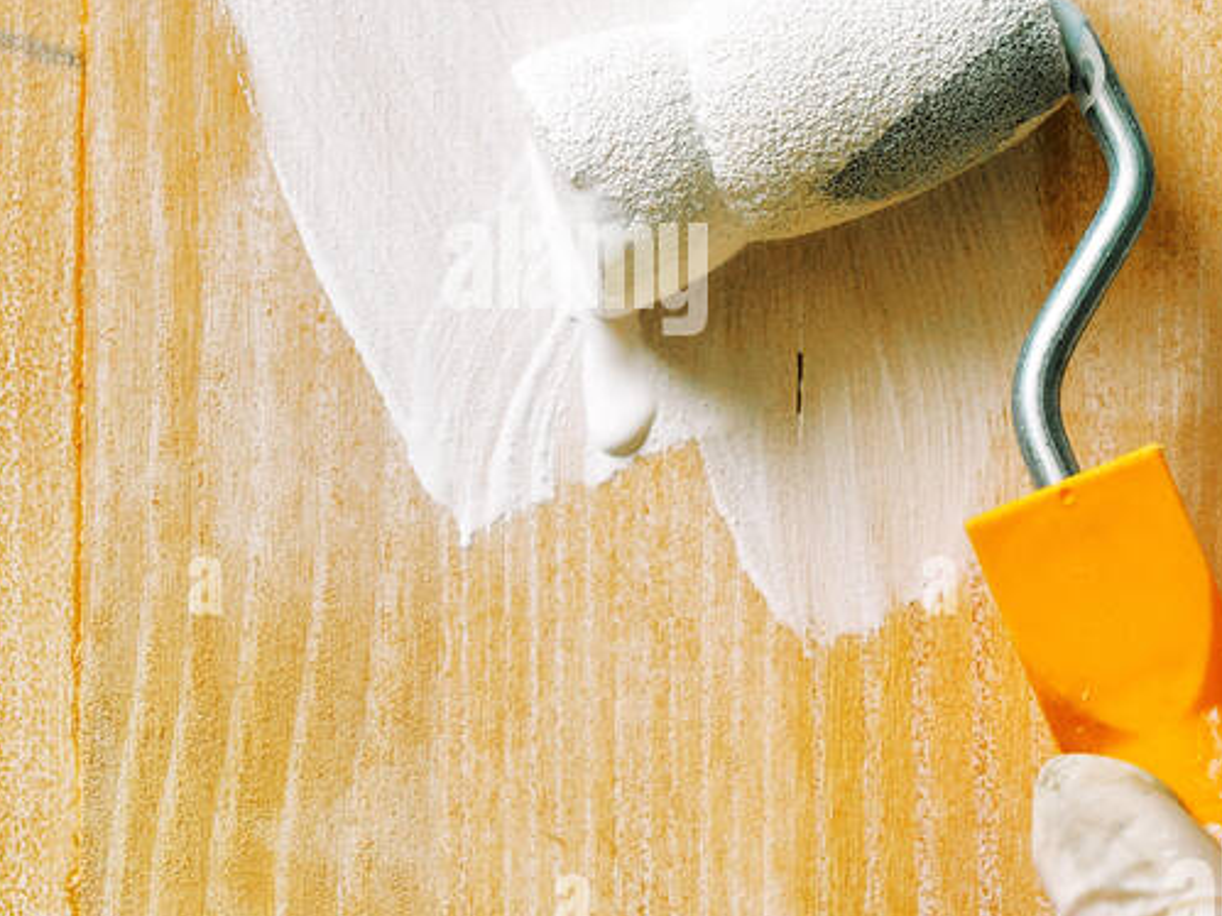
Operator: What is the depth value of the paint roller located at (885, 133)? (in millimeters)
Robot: About 367 millimeters.
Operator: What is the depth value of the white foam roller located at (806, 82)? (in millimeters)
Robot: About 367 millimeters.
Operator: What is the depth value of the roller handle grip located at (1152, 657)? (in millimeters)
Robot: About 377 millimeters.
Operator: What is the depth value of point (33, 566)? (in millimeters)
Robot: About 397 millimeters.
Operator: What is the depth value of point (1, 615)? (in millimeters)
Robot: About 397 millimeters.
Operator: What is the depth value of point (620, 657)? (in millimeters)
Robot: About 397 millimeters.
